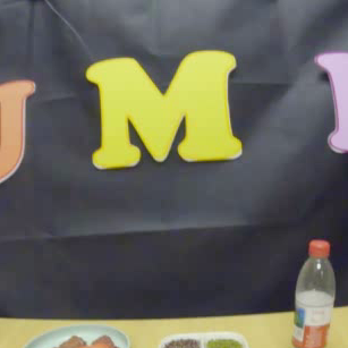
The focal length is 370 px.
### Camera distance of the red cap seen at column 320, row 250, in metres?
0.489 metres

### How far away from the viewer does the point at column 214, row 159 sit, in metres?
0.872 metres

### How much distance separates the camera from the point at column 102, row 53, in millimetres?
889 millimetres

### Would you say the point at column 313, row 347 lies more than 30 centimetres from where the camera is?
Yes

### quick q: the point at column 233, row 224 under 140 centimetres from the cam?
Yes

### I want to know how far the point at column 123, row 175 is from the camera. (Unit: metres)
0.880 metres

